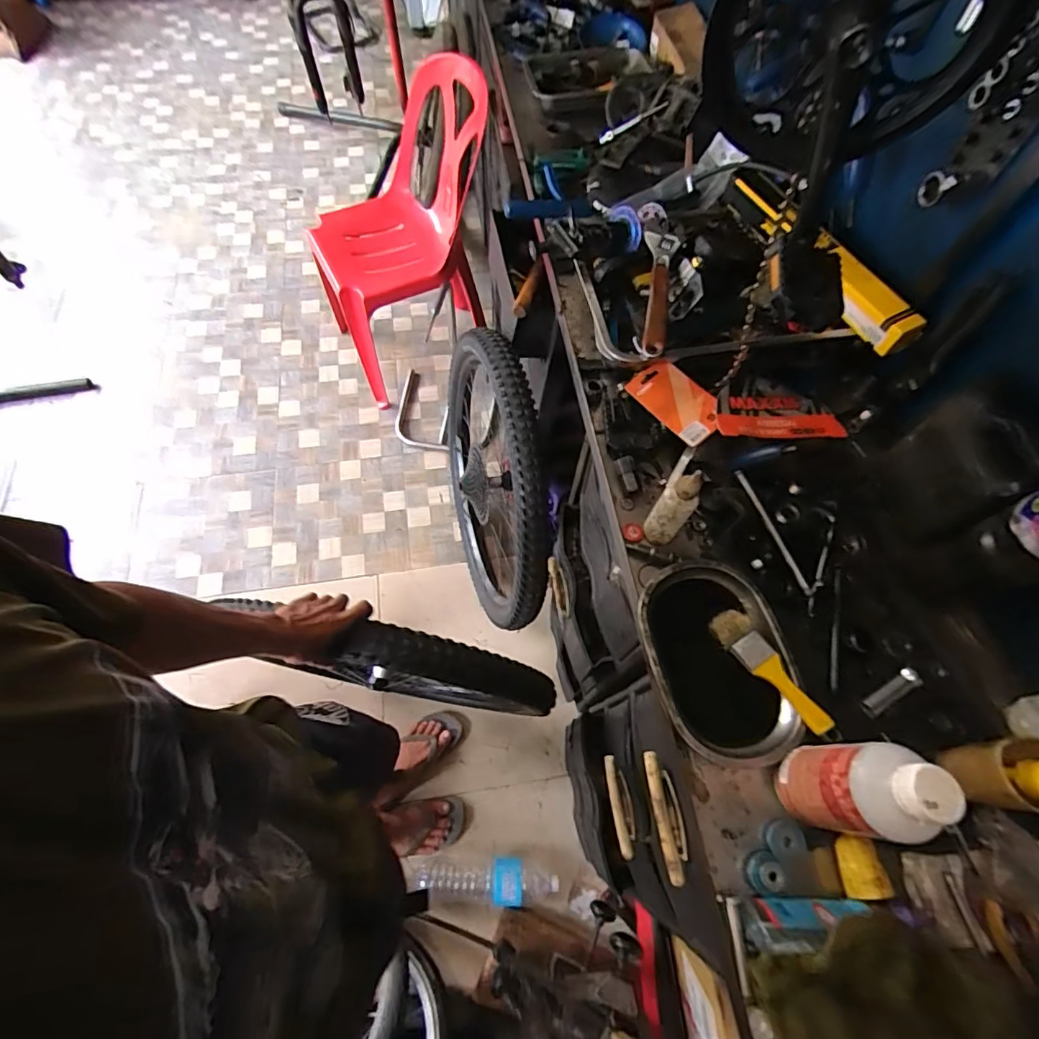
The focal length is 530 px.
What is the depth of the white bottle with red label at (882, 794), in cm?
46.3
